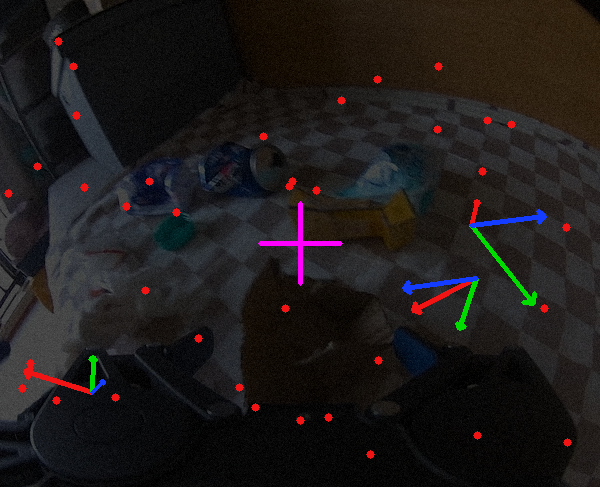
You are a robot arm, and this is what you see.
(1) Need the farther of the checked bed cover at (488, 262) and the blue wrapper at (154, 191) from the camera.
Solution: the blue wrapper
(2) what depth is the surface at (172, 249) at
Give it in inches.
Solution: 11.2 in
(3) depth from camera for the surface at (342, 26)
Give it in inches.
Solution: 13.7 in
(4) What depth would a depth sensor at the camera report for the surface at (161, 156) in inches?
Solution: 17.7 in
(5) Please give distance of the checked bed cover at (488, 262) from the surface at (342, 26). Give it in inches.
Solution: 17.2 in
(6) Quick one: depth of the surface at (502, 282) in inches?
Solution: 7.2 in
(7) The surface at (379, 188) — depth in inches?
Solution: 9.4 in
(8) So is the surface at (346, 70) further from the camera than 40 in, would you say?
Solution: no
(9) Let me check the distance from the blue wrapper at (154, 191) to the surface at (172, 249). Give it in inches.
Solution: 5.1 in
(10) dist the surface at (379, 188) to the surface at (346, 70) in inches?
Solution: 13.1 in
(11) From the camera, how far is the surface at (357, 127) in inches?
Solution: 14.8 in
